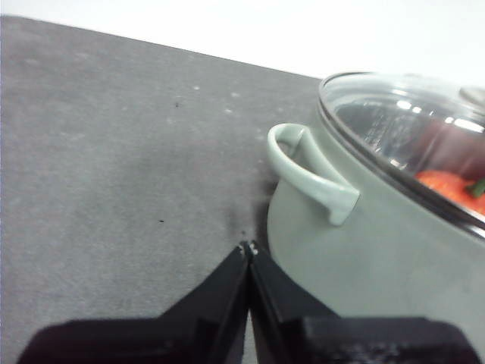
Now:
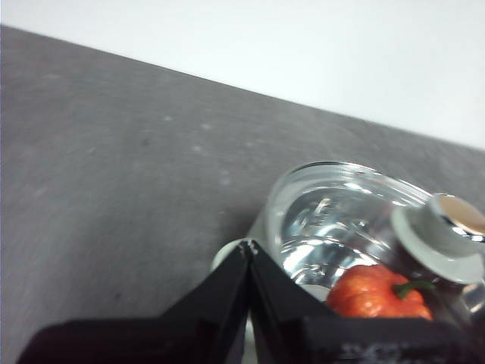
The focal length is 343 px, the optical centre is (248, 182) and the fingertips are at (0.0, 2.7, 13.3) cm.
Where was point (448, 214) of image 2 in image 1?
out of view
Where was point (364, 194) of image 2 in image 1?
[414, 113]
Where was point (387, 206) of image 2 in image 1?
[439, 126]
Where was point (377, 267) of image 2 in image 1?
[443, 171]
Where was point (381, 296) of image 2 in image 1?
[453, 192]
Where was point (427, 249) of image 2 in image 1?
out of view
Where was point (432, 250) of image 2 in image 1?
out of view
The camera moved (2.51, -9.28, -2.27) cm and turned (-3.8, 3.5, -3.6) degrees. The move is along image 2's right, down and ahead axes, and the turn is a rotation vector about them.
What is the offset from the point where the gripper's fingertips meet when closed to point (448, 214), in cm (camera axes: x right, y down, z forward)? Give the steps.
In image 1: out of view, so can't triangulate
Estimated depth ≈ 22.7 cm
Right of the camera = (x - centre x) * depth / focal length = (448 - 248) * 22.7 / 343 = 13.2 cm
Down from the camera = (y - centre y) * depth / focal length = (214 - 182) * 22.7 / 343 = 2.1 cm
Offset = (right, down, depth) - fingertips = (13.2, 2.1, 22.7) - (0.0, 2.7, 13.3) = (13.2, -0.6, 9.4) cm
Would the fingertips close on that exact spot? no
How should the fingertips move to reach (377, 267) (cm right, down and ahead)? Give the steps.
In image 1: (443, 171)
Lens distortion: small
With the camera's turn undone = (443, 171) rotated by (3.8, -3.5, 3.6) degrees = (418, 160)
Shift in y = 160 - 267 = -107 px
Pixels from centre = 160 - 182 = -22 px
Depth = (focal length * move down - pixels from centre * move ahead) / shift = (343 * (-9.28) - (-22) * (-2.27)) / (-107) = (-3183.04 - 49.94) / (-107) = -3232.98 / (-107) = 30.2 cm
Right of the camera = (x - centre x) * depth / focal length = (377 - 248) * 30.2 / 343 = 11.4 cm
Down from the camera = (y - centre y) * depth / focal length = (267 - 182) * 30.2 / 343 = 7.5 cm
Offset = (right, down, depth) - fingertips = (11.4, 7.5, 30.2) - (0.0, 2.7, 13.3) = (11.4, 4.8, 16.9) cm
Would the fingertips close on that exact spot? no
